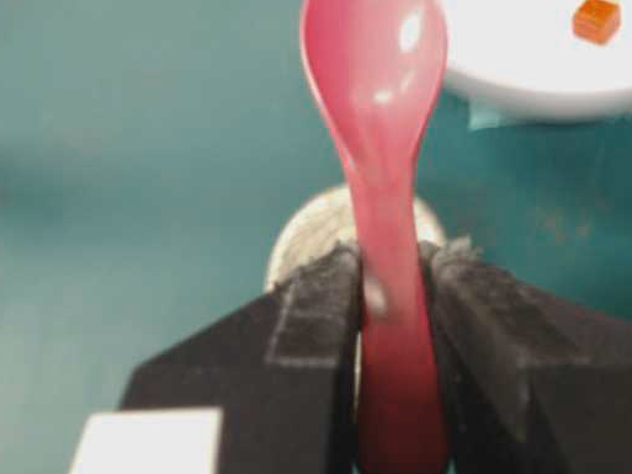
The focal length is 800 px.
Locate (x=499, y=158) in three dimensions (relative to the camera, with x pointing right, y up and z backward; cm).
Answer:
(7.4, 3.2, -32.3)

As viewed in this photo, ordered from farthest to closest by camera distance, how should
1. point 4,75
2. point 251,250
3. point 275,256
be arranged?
1. point 4,75
2. point 251,250
3. point 275,256

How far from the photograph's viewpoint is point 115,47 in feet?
1.29

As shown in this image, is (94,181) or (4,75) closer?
(94,181)

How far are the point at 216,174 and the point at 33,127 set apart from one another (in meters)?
0.10

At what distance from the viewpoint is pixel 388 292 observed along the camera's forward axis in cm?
14.9

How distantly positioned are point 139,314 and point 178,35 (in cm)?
15.0

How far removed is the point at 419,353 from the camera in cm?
14.3

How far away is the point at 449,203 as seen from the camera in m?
0.32

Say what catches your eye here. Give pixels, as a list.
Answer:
- spoon (377,91)

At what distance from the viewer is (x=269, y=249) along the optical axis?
1.048 ft

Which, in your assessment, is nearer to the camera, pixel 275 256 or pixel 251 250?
pixel 275 256

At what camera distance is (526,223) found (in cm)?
30.5

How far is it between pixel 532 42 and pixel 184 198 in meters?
0.16

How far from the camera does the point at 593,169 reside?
0.31 meters

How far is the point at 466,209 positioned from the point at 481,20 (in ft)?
0.30

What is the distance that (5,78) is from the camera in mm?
396

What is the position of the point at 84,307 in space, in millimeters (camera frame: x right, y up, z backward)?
(-92, -28, -320)
